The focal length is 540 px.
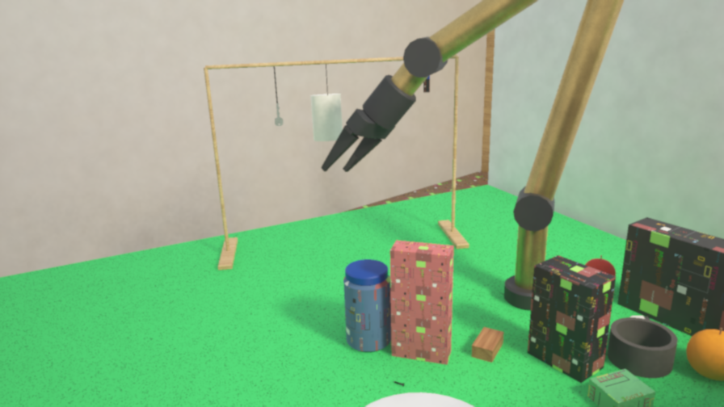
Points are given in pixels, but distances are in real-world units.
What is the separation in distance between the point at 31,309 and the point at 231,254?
0.403 metres

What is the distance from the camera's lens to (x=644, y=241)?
935mm

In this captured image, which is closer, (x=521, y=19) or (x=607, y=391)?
(x=607, y=391)

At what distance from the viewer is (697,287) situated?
2.871ft

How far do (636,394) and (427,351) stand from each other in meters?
0.294

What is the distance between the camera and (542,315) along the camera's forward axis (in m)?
0.828

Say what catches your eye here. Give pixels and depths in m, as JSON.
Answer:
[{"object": "mug", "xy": [326, 116], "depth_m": 1.196}, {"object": "box", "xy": [421, 300], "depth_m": 0.826}, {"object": "block", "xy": [487, 344], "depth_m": 0.861}]

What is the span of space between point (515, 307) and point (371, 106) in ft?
1.496

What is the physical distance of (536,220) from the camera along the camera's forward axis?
3.085 ft

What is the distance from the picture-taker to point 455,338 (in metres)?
0.917

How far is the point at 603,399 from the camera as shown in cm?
73.9

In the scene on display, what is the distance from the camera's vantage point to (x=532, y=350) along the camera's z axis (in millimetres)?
859

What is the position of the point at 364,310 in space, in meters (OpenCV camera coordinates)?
(0.003, 0.169, 0.856)

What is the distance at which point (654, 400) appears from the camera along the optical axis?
75.7 centimetres

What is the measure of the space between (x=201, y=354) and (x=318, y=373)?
20.8 centimetres

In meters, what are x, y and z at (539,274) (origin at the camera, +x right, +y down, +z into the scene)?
(0.267, 0.107, 0.816)

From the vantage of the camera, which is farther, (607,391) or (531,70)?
(531,70)

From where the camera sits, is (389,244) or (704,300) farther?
(389,244)
